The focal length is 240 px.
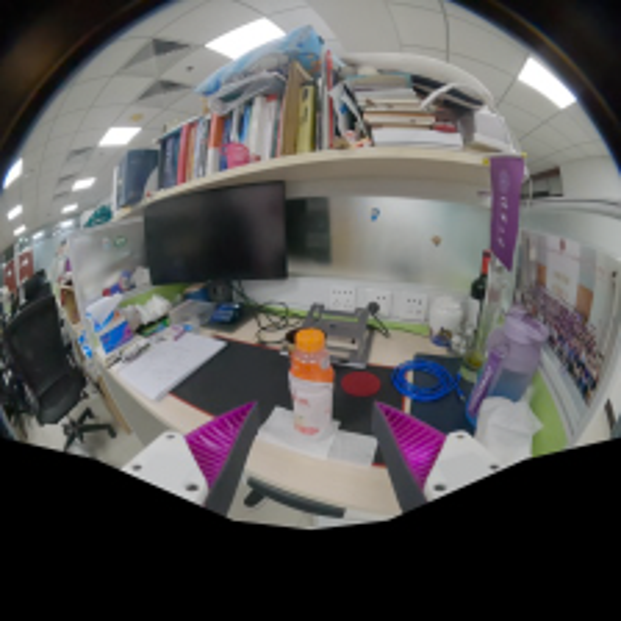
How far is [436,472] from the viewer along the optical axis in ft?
0.210

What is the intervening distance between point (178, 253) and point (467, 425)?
3.197 ft

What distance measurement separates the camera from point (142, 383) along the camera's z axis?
0.480 metres

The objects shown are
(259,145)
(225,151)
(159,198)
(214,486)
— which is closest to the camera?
(214,486)

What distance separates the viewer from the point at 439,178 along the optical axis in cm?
52.1

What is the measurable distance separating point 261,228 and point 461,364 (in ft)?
2.271

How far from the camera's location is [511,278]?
1.351ft

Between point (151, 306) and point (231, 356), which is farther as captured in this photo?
point (151, 306)

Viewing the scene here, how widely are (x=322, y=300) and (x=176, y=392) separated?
1.762 ft

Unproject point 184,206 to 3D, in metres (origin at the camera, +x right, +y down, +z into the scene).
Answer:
(-0.437, -0.351, 0.692)

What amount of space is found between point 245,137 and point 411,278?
651mm

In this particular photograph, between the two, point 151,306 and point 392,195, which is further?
point 151,306

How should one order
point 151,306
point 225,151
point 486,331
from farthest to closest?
point 151,306 > point 225,151 > point 486,331

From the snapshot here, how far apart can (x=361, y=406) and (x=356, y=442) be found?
0.094 metres

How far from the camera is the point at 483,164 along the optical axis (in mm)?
309

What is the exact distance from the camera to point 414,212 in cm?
62.8

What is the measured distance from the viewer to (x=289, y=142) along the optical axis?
483mm

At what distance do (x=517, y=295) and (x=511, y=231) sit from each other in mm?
178

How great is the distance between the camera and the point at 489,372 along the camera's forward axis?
0.311m

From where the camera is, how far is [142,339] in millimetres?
663

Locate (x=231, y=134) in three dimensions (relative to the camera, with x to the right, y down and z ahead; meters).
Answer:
(-0.236, -0.512, 0.540)

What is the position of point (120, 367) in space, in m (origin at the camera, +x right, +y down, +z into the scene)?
(-0.578, 0.176, 0.540)

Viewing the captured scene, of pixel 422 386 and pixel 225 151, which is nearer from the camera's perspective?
pixel 422 386
